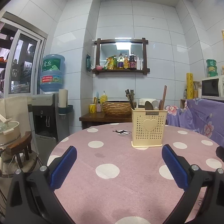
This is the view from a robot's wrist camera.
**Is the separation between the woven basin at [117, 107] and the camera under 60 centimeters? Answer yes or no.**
No.

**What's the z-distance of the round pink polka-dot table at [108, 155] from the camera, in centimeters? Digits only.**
35.7

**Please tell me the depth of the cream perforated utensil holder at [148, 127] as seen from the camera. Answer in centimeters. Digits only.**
39.0

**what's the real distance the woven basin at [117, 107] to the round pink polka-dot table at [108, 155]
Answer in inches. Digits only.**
27.3

